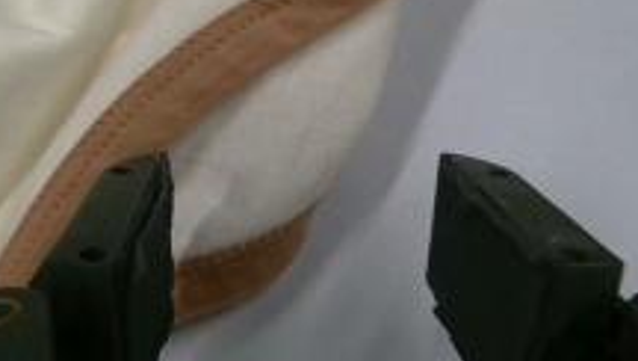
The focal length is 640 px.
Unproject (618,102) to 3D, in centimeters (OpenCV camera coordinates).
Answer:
(6.2, -1.6, 14.1)

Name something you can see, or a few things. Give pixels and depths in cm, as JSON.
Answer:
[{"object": "bodysuit", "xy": [119, 4], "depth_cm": 12.4}]

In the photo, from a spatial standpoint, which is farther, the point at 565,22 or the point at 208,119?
the point at 565,22

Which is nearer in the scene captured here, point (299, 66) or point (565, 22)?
point (299, 66)

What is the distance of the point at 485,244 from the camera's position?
0.277ft

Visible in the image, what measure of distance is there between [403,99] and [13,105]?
0.258 feet

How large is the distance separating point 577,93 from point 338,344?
74 mm

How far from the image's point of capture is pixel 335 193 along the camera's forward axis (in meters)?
0.131

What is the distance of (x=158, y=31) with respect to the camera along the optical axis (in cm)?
10.6

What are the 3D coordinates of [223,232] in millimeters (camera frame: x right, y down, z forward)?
(-16, 9, 105)

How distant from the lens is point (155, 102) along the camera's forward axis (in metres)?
0.099

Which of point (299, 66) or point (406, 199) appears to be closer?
point (299, 66)

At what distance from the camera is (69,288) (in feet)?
0.222

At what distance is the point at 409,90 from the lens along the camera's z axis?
0.463ft

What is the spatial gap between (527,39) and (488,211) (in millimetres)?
74

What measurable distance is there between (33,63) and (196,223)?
0.136 ft

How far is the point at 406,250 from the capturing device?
0.127 metres

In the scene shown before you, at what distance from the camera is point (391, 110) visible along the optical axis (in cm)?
13.9
